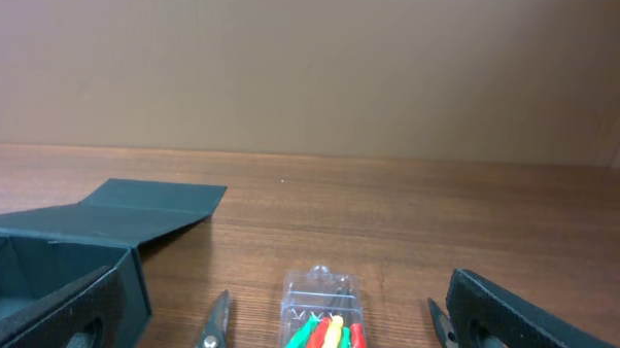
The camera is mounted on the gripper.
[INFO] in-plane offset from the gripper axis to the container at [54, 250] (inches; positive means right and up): [-8.0, -4.7]
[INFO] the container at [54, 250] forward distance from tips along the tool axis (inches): 6.1
